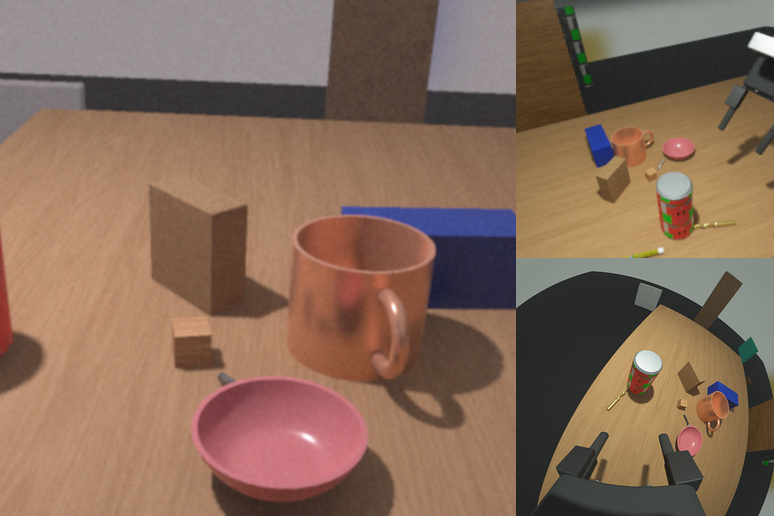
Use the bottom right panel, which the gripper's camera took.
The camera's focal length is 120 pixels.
Depth comparison between the can at (643, 371) and the bolt at (686, 420): which is farther? The bolt
what depth is the block at (681, 404) at 336 mm
What's the camera depth reading for the box at (691, 376)? 345 mm
Determine whether the spot at (630, 452) is positioned at a distance of less than 140 mm from the camera. No
